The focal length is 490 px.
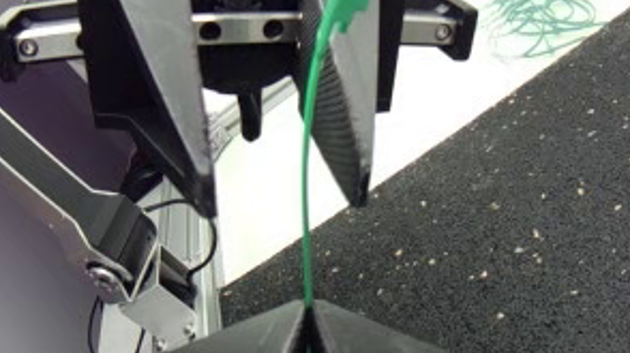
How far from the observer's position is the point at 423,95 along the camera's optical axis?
57.5 centimetres

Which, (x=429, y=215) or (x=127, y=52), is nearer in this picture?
(x=127, y=52)

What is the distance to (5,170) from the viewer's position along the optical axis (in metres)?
0.364

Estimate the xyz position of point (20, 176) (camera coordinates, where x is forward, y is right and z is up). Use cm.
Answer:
(37.0, -25.6, 0.1)

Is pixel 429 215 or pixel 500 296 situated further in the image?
pixel 429 215

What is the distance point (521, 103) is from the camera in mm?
444

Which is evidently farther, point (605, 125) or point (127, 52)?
point (605, 125)

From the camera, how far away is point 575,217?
0.326 m

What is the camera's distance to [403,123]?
0.558m

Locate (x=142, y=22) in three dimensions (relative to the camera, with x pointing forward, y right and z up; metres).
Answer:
(0.110, -0.042, 0.038)

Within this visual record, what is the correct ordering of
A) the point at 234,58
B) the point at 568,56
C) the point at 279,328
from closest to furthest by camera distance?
the point at 279,328 → the point at 234,58 → the point at 568,56

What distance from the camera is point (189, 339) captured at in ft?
1.488

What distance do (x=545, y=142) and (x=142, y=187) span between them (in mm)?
656

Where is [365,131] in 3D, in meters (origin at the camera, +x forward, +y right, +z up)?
(0.109, 0.011, 0.010)

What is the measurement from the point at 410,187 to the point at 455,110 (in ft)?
0.393

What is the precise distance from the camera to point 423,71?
0.609 meters

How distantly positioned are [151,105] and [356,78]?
0.068 m

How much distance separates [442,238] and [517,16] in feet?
1.093

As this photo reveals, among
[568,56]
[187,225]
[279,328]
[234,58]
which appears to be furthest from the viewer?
[187,225]

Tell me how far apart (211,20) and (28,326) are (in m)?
1.564

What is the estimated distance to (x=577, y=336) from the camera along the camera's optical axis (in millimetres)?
266

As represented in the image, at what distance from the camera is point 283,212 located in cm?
57.2

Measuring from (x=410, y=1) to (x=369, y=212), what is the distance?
31.8 cm
